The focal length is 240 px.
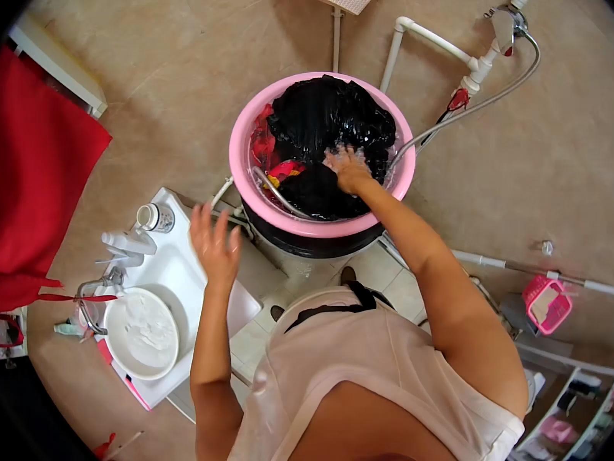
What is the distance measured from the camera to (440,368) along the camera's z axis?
7.39 inches

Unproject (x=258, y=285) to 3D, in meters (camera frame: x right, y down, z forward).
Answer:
(-0.274, 0.310, 1.285)

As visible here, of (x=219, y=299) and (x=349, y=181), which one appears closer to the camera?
(x=219, y=299)

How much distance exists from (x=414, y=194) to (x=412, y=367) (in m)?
1.19

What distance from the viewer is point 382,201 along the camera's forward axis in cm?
44.0

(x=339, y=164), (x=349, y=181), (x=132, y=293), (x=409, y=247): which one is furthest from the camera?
(x=132, y=293)

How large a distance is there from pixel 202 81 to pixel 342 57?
22.38 inches

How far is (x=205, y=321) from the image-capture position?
402mm

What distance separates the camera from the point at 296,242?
2.138ft

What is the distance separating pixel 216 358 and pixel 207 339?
0.134 feet

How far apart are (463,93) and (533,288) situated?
90.1 cm

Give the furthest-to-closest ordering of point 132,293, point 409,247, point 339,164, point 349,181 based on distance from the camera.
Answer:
1. point 132,293
2. point 339,164
3. point 349,181
4. point 409,247

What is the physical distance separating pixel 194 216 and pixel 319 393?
0.35 m

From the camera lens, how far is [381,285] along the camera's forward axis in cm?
143.4

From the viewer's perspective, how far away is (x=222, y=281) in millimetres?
412

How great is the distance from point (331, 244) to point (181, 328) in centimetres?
68.7

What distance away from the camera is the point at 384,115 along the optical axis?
1.760 ft

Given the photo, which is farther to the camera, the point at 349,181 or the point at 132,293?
the point at 132,293

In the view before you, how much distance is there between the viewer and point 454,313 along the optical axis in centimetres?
23.5

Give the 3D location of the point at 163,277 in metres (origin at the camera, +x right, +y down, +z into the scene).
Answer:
(-0.585, 0.198, 0.820)

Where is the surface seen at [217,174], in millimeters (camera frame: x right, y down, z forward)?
(-358, -218, 873)

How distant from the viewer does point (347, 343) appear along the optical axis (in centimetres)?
30.3

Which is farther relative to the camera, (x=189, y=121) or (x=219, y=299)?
(x=189, y=121)
